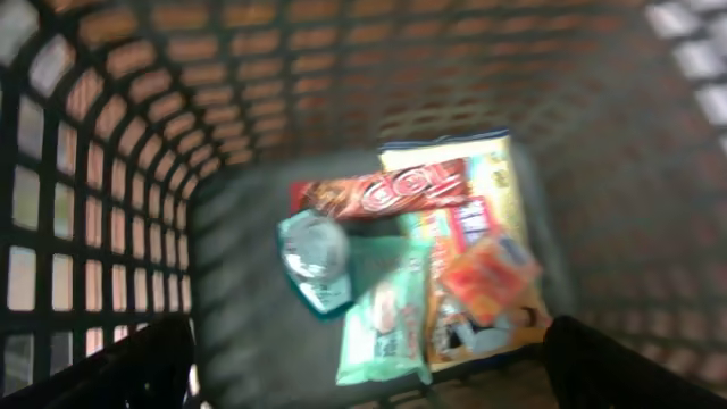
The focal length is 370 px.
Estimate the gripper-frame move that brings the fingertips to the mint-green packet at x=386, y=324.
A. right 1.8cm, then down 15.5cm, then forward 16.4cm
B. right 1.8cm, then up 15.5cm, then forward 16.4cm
A. right 1.8cm, then down 15.5cm, then forward 16.4cm

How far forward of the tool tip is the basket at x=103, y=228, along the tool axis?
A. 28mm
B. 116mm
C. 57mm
B. 116mm

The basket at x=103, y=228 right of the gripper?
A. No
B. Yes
A. No

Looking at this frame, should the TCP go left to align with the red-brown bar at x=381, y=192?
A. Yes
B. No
B. No

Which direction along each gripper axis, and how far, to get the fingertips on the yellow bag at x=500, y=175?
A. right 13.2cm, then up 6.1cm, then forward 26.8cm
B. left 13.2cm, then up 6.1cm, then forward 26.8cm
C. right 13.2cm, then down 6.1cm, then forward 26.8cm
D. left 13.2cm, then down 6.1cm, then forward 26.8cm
C. right 13.2cm, then down 6.1cm, then forward 26.8cm

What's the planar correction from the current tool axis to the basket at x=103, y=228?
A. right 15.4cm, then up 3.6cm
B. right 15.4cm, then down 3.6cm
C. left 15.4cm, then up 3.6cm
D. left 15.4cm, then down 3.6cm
D. left 15.4cm, then down 3.6cm

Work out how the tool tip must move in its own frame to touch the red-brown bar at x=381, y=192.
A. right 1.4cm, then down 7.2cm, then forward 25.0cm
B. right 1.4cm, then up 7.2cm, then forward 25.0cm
A. right 1.4cm, then down 7.2cm, then forward 25.0cm

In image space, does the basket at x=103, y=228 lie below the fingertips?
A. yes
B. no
B. no

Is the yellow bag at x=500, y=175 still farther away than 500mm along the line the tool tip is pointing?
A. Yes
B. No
B. No

